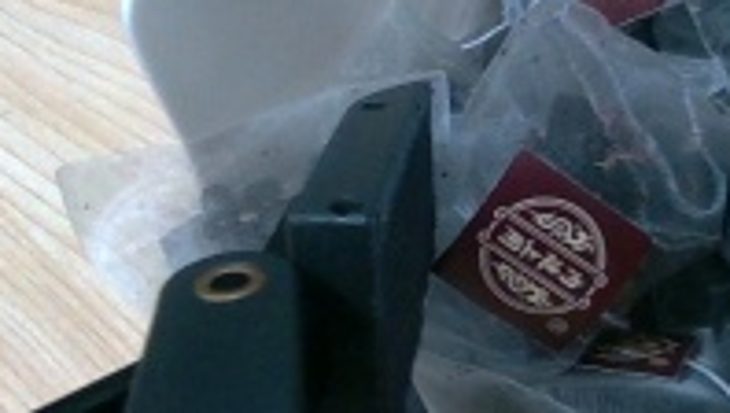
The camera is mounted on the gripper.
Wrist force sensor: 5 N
Would you say the tea bag at column 562, row 208 sits under 2 in away from the camera?
Answer:
nope
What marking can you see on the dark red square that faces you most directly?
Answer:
It has a pale round emblem with a band of characters across its middle.
How much distance separates the camera from point column 352, row 344? In inches, please.
Answer:
roughly 2.9 in
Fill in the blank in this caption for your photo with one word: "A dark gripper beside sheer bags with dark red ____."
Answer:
tags
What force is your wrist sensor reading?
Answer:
My wrist sensor is reading 5 N.
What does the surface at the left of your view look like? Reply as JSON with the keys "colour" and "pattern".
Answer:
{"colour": "light tan", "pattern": "wood grain"}
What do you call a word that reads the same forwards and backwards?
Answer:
A palindrome
Who's closer to the camera, point column 119, row 322 or point column 661, row 167?
Answer:
point column 661, row 167
how far past point column 370, row 359 is point column 119, row 304, depth-wise
In inches, please.
Answer:
roughly 5.1 in
